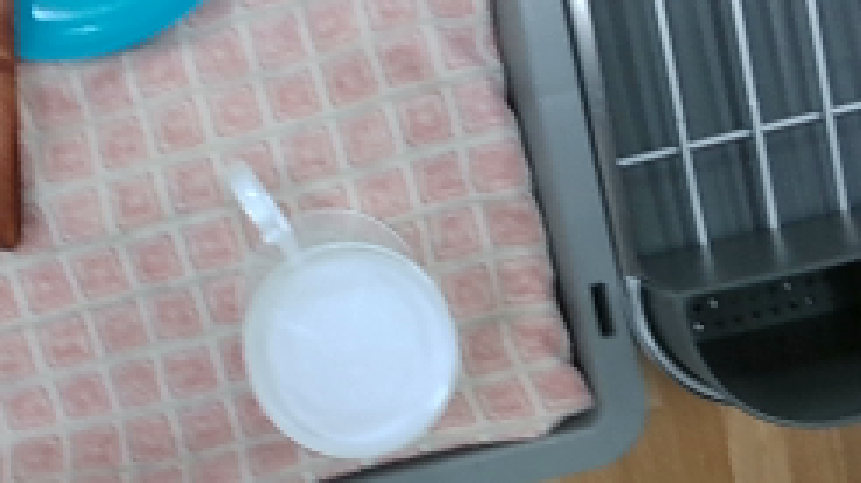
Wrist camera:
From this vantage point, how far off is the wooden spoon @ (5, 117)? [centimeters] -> About 37.9 centimeters.
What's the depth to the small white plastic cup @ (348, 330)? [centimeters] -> About 32.9 centimeters.
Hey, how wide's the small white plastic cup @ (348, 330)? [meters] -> About 0.061 meters.
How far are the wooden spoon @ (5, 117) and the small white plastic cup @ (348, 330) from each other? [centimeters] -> About 14.9 centimeters.
